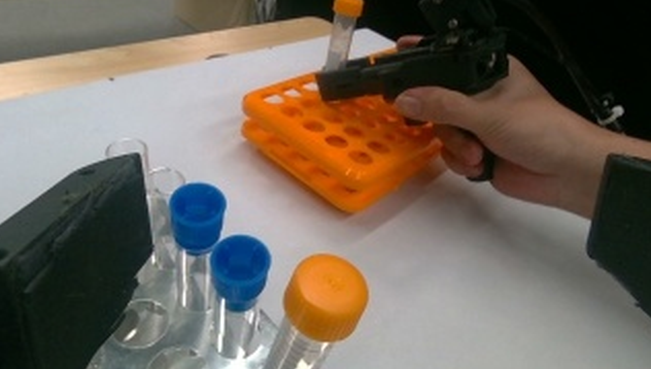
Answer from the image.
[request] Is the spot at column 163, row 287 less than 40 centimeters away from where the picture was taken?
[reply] yes
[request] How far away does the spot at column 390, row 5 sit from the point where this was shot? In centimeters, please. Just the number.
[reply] 132.3
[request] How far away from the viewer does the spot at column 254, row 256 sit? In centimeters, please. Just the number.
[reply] 12.8
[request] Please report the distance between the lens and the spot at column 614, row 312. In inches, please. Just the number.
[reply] 12.5
